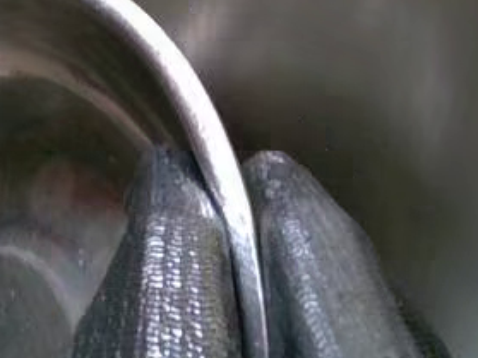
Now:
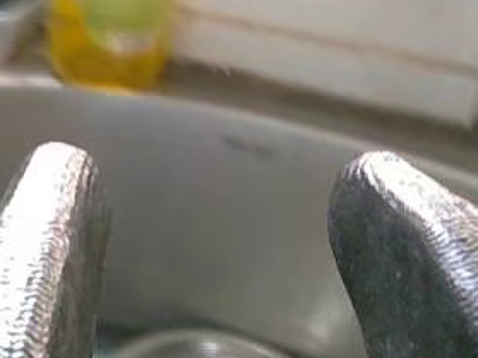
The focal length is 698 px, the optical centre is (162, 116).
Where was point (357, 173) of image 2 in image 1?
on the gripper
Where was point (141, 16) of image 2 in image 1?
out of view
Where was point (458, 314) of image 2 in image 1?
on the gripper
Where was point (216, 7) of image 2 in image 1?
out of view
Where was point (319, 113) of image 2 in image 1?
out of view
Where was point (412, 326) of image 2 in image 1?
on the gripper
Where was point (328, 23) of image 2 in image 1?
out of view
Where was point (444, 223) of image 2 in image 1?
on the gripper
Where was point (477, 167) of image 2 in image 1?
out of view
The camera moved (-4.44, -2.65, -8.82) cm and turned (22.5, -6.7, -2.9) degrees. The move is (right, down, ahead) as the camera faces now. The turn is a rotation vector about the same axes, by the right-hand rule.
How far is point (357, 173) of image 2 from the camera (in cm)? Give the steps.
Same point in image 1: it moves with the camera, so can't triangulate
Depth by eye ~ 9.4 cm
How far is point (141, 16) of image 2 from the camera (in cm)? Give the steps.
Same point in image 1: out of view, so can't triangulate
Depth by eye ~ 38.9 cm
